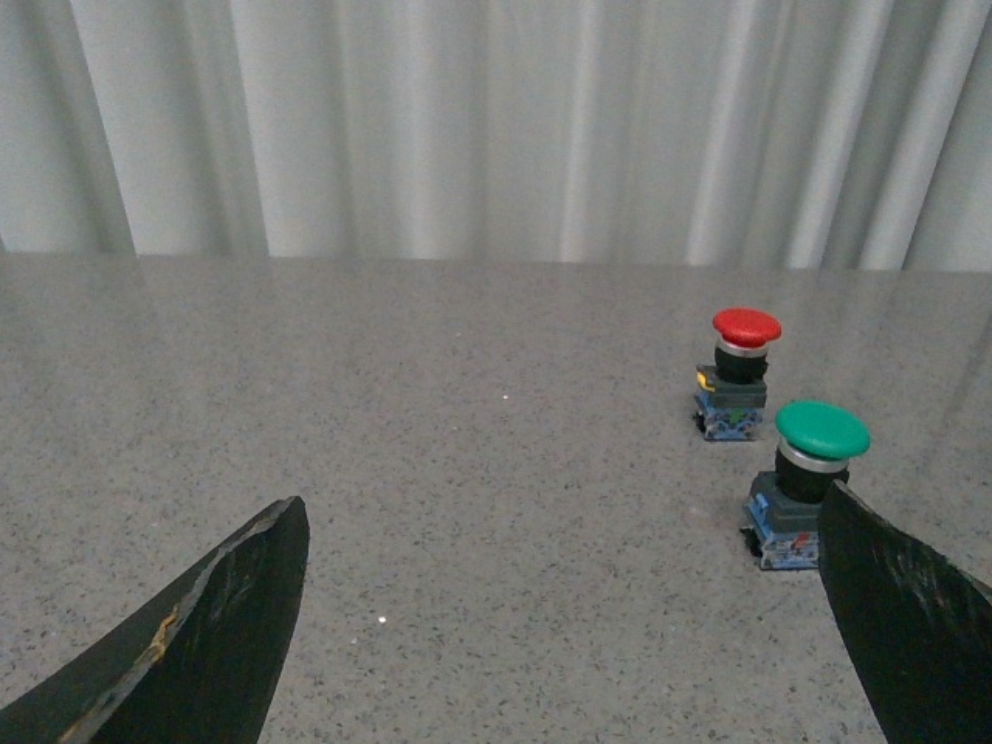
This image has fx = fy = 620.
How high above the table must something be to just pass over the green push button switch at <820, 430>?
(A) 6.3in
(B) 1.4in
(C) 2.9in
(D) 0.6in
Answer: (C)
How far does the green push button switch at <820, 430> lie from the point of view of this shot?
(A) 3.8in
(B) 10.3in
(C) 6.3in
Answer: (B)
